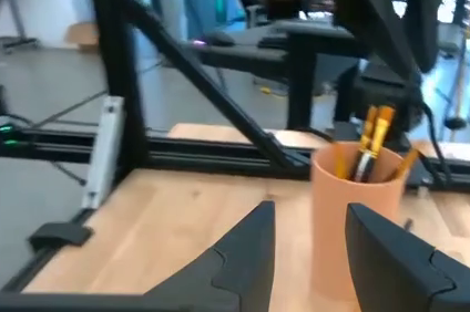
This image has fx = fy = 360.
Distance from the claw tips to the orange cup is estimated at 16.8 cm.
